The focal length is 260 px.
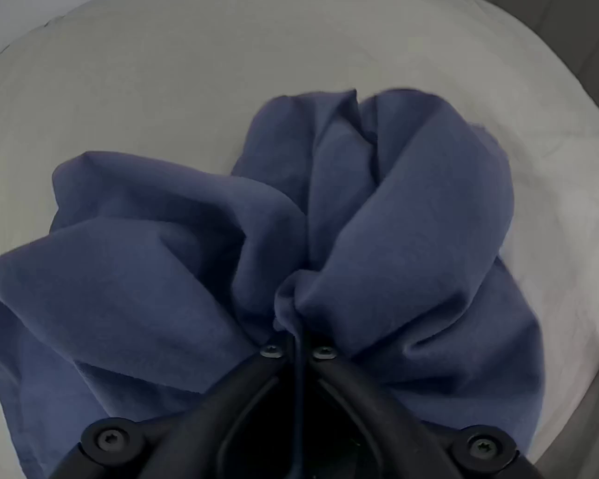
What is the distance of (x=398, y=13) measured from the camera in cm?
30.9

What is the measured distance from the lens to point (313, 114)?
157mm

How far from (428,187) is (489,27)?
0.630 meters

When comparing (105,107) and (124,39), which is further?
(124,39)

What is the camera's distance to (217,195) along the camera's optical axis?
4.70 inches

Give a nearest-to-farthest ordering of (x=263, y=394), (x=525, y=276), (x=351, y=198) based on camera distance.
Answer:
(x=263, y=394) < (x=351, y=198) < (x=525, y=276)

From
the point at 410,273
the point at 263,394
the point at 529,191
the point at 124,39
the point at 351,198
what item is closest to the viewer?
the point at 263,394

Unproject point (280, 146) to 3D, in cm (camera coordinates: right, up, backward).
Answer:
(-1.1, 5.6, -15.3)

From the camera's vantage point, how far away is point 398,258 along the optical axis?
102mm

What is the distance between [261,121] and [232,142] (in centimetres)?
3.1

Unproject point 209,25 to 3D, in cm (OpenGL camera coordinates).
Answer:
(-11.6, 26.6, -24.6)

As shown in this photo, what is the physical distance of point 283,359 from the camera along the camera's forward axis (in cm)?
8.6

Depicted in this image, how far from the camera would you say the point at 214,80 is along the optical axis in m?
0.201

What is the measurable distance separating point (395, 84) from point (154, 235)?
25.1 centimetres

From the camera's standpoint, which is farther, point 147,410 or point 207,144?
point 207,144

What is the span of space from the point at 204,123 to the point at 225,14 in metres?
0.231

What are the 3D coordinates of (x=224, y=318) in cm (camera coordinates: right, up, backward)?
(-3.4, -3.6, -11.4)

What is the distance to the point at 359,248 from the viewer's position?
4.12 inches

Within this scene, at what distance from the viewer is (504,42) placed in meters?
0.333

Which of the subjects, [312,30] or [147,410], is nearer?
[147,410]

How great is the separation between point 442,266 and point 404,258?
0.019 m

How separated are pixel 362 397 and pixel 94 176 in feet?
0.547

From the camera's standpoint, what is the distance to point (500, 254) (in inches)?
6.65
